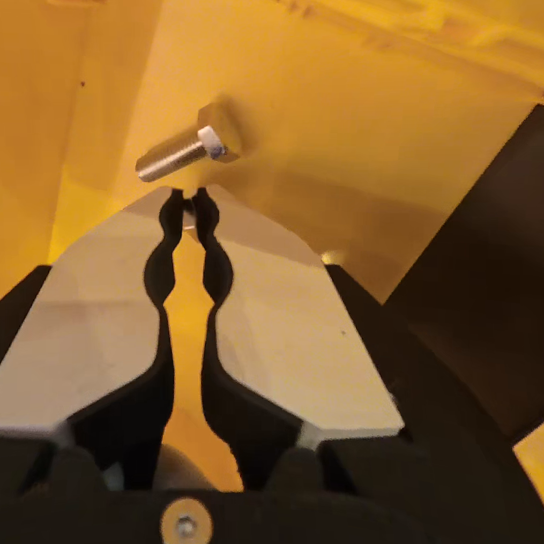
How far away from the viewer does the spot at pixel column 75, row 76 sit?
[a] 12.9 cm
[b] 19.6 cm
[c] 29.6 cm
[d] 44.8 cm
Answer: [a]
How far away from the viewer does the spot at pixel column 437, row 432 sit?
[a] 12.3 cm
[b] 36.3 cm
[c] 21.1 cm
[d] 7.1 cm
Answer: [d]
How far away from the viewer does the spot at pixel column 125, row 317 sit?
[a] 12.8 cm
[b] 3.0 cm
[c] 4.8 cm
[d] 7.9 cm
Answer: [d]
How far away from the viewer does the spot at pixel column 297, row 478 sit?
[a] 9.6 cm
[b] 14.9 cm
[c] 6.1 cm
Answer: [c]
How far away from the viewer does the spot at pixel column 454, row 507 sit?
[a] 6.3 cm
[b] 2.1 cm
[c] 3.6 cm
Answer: [a]
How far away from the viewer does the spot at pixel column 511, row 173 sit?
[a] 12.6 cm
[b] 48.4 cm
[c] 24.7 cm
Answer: [a]
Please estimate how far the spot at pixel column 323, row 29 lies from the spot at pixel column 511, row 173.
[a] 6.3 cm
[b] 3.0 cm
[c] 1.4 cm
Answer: [a]
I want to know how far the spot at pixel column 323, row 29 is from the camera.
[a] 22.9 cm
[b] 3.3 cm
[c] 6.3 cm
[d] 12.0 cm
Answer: [d]
